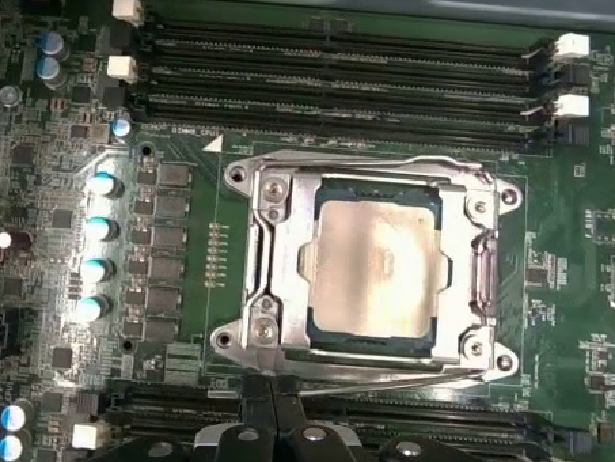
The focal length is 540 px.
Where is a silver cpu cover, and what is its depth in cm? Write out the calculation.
Position in the image: (371, 275)
Edges: (247, 264), (496, 273)
Span in the image = sqrt((496 - 247)^2 + (273 - 264)^2) = 249 px
True span: about 8.2 cm
Distance from the camera = focal length * true span / span in the image = 540 * 8.2 / 249 = 17.8 cm
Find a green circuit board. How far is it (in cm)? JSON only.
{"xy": [585, 247], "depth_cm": 18.4}
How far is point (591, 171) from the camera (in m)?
0.187
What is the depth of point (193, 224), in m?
0.184
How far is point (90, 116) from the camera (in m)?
0.186
